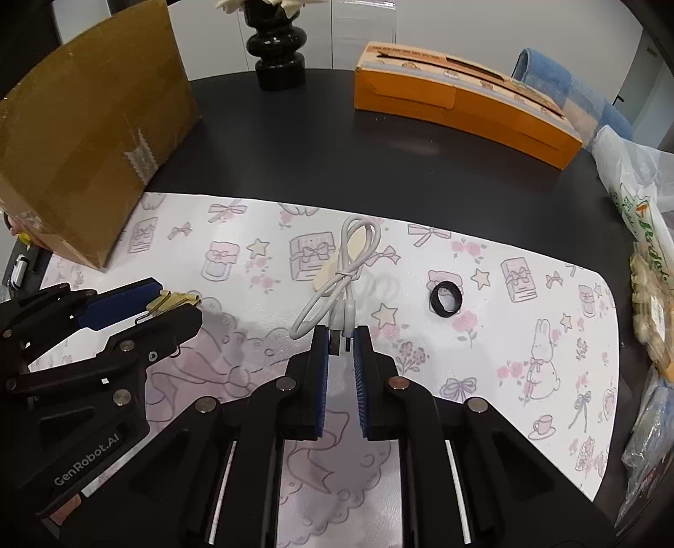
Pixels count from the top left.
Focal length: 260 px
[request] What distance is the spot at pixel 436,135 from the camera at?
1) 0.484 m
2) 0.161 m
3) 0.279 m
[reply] 3
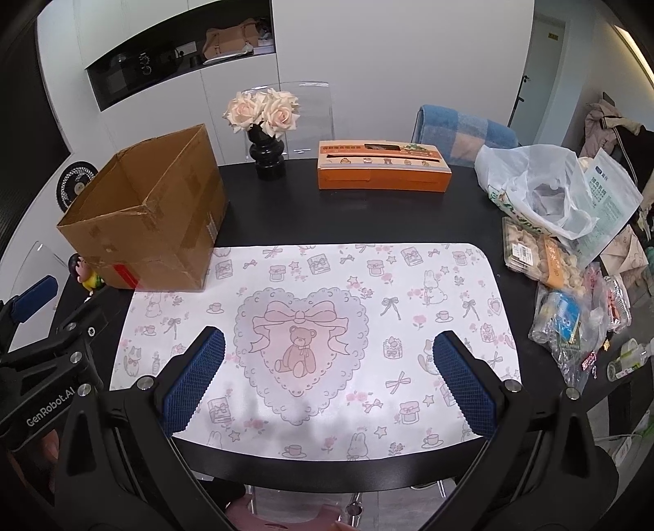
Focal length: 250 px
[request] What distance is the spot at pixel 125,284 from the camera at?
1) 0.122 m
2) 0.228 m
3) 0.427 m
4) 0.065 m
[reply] 3
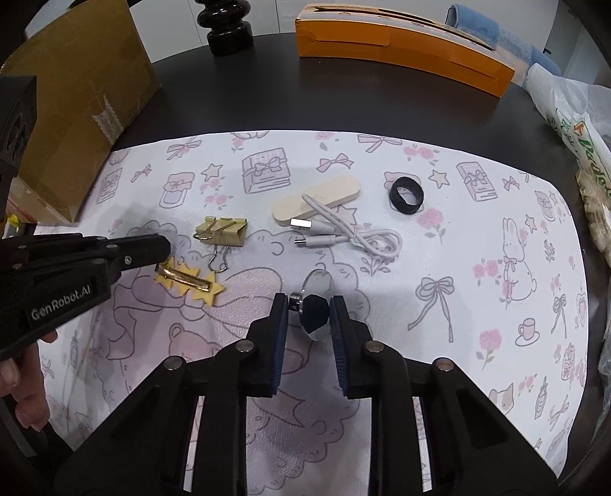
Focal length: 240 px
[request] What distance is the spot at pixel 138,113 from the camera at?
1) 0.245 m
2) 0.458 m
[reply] 1
